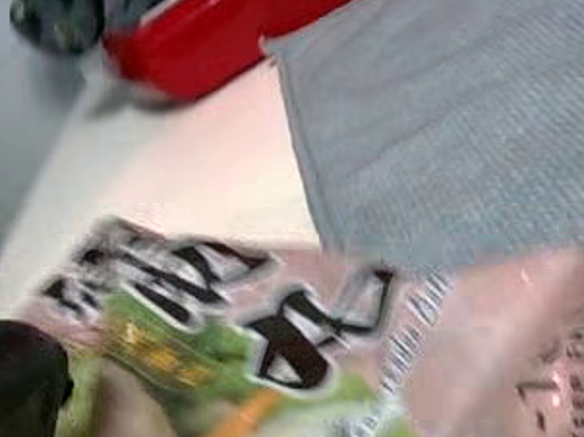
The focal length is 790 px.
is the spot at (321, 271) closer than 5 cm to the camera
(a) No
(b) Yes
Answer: a
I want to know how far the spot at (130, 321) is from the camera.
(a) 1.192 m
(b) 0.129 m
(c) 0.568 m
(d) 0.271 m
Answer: b
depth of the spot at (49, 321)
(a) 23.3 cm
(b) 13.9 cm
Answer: b
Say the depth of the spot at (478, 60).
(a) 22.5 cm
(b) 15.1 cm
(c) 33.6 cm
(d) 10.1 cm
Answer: a
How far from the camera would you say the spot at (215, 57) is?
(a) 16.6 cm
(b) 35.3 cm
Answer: b
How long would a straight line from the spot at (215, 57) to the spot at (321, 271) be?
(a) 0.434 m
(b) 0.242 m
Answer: b
